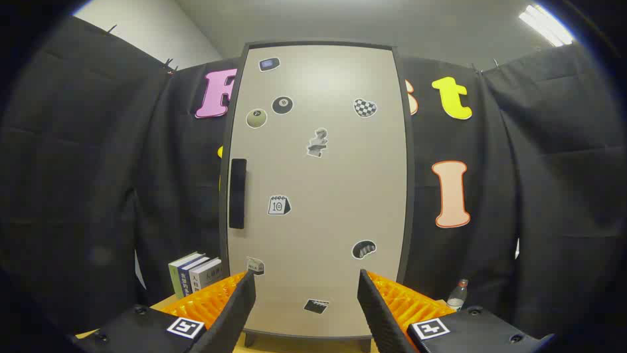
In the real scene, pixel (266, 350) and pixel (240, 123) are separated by 69.1 cm, point to point.
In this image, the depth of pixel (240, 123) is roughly 42.0 cm.
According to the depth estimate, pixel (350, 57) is 42.0 cm from the camera.
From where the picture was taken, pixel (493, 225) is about 65.9 cm away.
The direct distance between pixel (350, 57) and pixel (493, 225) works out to 88.7 cm.
